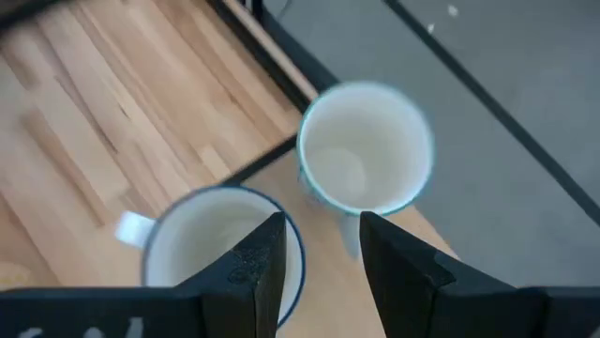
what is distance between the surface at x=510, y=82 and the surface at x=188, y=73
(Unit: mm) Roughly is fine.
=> 1560
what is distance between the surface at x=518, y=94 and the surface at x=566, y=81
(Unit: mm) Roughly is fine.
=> 268
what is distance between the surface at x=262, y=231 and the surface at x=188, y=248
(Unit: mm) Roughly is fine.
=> 100
